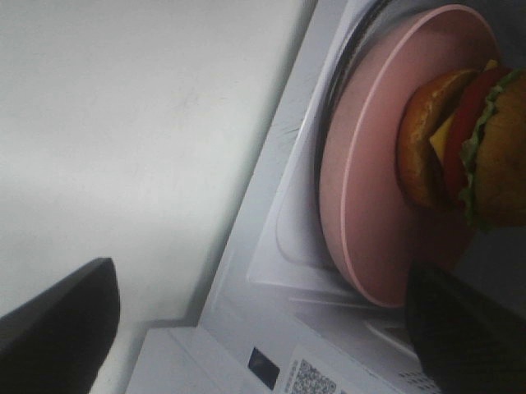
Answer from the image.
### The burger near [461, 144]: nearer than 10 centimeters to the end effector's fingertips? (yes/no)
no

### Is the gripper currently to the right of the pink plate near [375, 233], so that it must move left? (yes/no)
no

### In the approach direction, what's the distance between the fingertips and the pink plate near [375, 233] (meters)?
About 0.161 meters, forward only.

